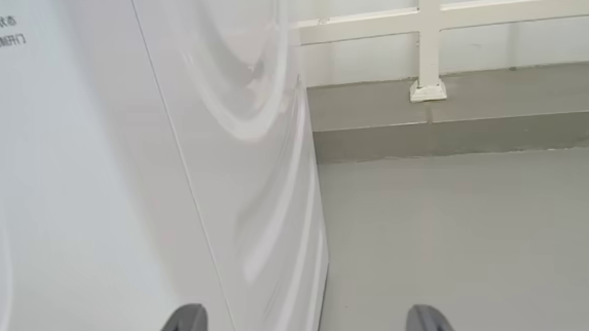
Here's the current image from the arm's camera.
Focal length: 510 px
Input: Answer this for the image: the surface at x=392, y=48 closer to the camera than the surface at x=217, y=292? Answer yes or no.
Output: no
Input: depth of the surface at x=127, y=320
Answer in mm.
Output: Relative to the camera, the surface at x=127, y=320 sits at a depth of 263 mm.
Input: the surface at x=321, y=174 further from lens than the surface at x=303, y=54
Answer yes or no.
Output: no
Input: Estimate how far from the lens the surface at x=396, y=264 is. Answer in mm.
Output: From the viewpoint of this photo, the surface at x=396, y=264 is 785 mm away.
